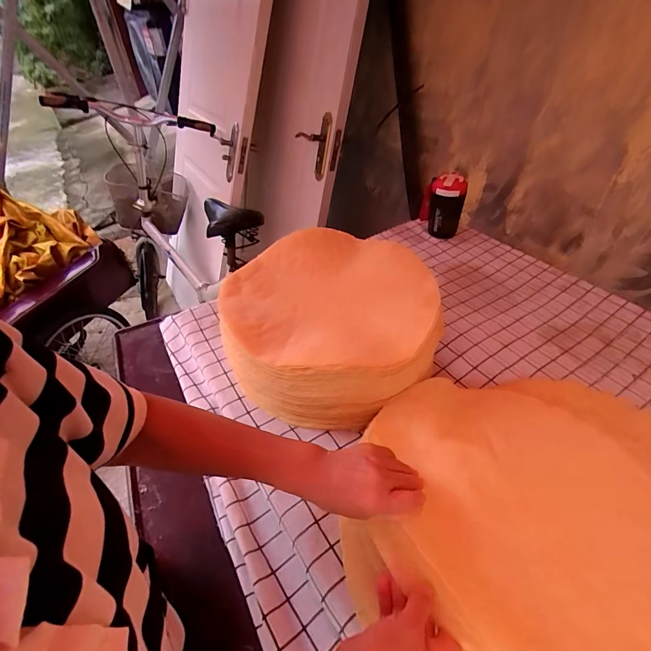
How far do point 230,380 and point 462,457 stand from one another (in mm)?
394

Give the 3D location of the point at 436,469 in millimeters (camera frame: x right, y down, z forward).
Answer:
(139, 180, 452)

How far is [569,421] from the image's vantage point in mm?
514

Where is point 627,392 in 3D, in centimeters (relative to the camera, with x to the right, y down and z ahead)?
(48.7, 10.9, 58.2)

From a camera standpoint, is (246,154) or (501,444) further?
(246,154)

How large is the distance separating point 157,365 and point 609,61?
106.5 cm

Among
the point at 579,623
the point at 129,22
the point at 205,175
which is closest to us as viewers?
the point at 579,623

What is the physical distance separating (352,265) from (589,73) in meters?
0.625

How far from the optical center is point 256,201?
1.499 m

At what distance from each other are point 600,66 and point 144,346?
1.079 meters

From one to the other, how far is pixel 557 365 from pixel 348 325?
0.381 meters

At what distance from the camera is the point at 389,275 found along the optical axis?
2.105 feet

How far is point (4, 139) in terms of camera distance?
62.33 inches

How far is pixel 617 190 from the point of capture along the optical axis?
77.9 cm

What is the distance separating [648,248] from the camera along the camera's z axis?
774 millimetres

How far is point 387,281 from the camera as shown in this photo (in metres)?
0.632

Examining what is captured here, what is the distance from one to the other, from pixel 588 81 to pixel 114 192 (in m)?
1.605

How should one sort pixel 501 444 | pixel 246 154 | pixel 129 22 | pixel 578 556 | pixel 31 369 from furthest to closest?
1. pixel 129 22
2. pixel 246 154
3. pixel 501 444
4. pixel 578 556
5. pixel 31 369

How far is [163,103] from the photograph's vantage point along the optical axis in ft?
6.903

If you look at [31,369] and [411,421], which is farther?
[411,421]

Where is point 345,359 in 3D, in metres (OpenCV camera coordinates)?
(0.027, 0.045, 0.479)

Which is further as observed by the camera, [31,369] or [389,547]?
[389,547]

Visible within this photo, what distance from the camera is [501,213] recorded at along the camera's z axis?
3.338 feet
